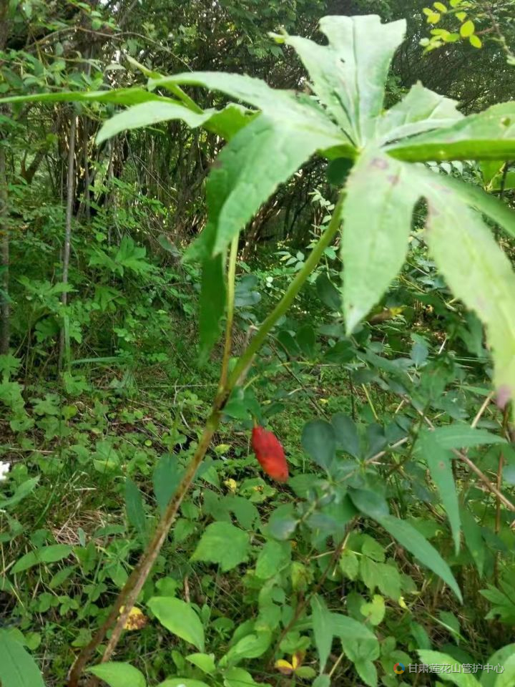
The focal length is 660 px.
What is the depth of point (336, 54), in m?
0.374
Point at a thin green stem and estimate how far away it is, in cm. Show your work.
Location: (287, 295)
Endpoints: (229, 388), (343, 195)
Apparent size = √((343 - 229)² + (388 - 195)²) = 224 px
Real size ≈ 13.0 cm
Depth = focal length · real size / apparent size = 660 · 13.0 / 224 = 38.3 cm
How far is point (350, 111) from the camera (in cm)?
34.7
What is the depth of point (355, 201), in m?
0.274
